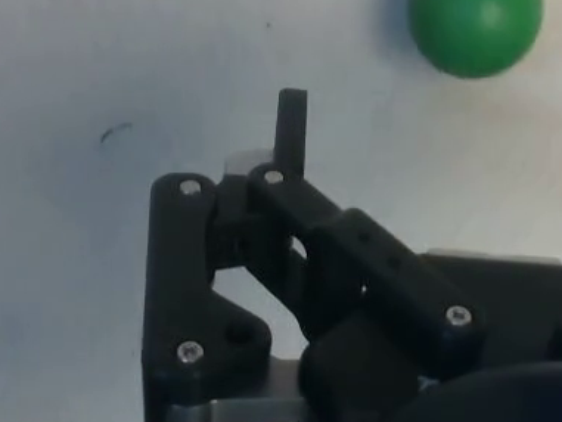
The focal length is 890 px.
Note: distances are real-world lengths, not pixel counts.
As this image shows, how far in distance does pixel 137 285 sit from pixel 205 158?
0.078 meters

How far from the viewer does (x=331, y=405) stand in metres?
0.131

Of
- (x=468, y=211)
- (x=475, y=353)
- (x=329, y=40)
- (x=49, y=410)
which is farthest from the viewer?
(x=49, y=410)

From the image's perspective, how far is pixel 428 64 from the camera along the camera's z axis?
32.7 centimetres

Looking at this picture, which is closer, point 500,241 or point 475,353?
point 475,353

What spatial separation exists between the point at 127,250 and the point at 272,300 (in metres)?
0.069

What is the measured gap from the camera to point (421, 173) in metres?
0.358

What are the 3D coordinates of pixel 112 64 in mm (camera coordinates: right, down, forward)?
(-60, -53, 334)

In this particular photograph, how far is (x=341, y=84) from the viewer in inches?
13.17

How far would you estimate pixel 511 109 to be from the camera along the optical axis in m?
0.338

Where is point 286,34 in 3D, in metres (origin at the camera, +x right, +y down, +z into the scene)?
(0.002, -0.063, 0.323)

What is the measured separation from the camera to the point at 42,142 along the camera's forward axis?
35.7 centimetres

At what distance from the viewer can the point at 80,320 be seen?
41.8 centimetres

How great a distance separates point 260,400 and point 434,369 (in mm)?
29

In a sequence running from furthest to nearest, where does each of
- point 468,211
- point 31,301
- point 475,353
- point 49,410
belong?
point 49,410
point 31,301
point 468,211
point 475,353

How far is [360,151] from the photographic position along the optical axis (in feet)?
1.157

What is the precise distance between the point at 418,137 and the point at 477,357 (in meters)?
0.223

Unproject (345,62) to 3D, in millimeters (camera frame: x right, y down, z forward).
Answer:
(24, -54, 329)

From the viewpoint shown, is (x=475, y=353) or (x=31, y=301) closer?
(x=475, y=353)

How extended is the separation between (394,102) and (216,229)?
17.9cm

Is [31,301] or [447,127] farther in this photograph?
[31,301]

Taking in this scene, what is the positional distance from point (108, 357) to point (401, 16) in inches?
8.66

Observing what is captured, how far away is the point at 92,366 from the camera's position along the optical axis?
438 mm
